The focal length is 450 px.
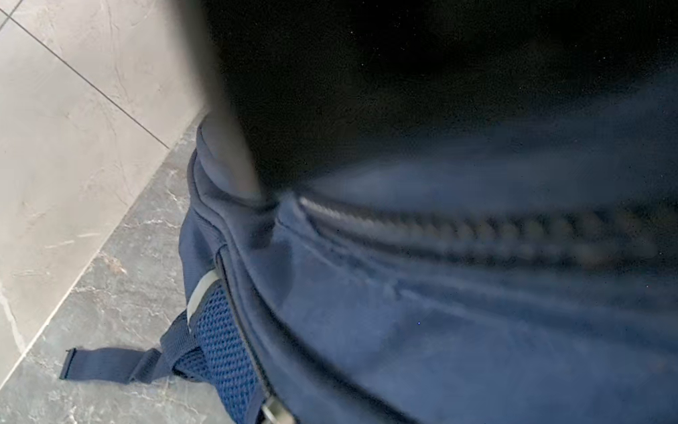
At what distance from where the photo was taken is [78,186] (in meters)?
0.491

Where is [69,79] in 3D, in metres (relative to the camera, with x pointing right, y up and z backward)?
(-0.299, 0.137, -0.453)

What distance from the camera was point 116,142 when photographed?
1.675ft

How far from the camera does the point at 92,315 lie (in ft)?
1.290

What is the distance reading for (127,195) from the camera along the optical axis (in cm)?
52.9

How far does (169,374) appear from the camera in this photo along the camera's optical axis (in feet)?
1.017

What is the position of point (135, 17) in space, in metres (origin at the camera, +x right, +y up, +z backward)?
(-0.234, 0.208, -0.479)

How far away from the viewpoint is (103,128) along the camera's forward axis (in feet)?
1.624

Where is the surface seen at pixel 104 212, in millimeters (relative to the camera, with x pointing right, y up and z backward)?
(-287, 0, -510)

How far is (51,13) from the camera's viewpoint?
421mm

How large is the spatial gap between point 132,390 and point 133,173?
290mm

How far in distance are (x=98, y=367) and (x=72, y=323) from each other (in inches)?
3.12

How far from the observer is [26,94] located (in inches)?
16.91

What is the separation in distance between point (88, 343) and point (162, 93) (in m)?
0.292

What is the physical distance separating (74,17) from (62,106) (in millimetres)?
92

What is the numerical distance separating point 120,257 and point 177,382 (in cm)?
16.2

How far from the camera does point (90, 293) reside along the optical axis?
1.349 ft
